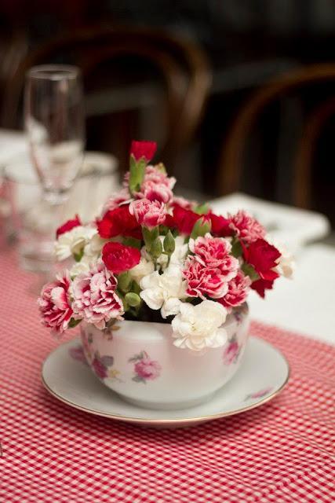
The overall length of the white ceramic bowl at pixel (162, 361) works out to 0.10 m.
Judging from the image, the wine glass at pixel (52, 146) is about 0.19 m long.
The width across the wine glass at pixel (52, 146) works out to 0.05 m.
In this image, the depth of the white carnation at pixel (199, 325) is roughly 0.82 m.
